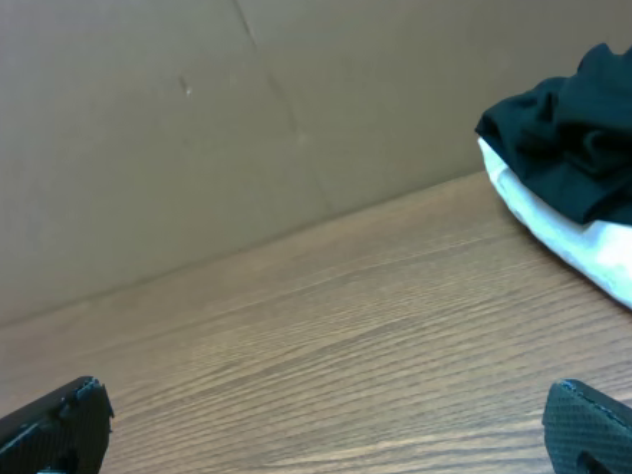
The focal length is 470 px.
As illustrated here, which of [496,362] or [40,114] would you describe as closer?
[496,362]

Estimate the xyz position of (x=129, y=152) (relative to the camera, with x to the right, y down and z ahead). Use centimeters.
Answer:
(-24.5, -11.1, 61.8)

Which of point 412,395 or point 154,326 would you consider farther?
point 154,326

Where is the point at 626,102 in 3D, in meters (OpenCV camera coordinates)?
(0.194, -0.084, 0.283)

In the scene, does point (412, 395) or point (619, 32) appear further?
point (619, 32)

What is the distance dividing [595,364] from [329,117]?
0.399 m

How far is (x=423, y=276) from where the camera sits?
44.7cm

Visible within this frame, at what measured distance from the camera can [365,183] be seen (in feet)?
2.033

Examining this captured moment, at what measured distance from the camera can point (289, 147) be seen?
0.600 metres

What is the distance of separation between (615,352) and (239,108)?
1.526 feet

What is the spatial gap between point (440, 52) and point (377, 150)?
13.7cm

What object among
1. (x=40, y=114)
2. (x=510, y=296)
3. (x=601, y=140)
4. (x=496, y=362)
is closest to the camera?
(x=601, y=140)

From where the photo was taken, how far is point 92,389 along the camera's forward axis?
9.0 cm

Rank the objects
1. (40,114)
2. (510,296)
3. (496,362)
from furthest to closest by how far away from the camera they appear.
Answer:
(40,114) > (510,296) > (496,362)

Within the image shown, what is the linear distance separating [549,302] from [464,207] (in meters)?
0.197

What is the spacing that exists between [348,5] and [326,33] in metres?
0.038

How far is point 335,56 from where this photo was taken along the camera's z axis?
1.758 ft

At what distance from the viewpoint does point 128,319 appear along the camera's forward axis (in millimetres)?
638

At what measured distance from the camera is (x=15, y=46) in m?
0.553

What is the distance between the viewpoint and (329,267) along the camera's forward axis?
53.4cm

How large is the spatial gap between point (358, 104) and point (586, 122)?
0.309 m

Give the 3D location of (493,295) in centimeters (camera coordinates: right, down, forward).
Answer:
(14.7, 4.8, 38.3)

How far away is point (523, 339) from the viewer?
33.0 centimetres
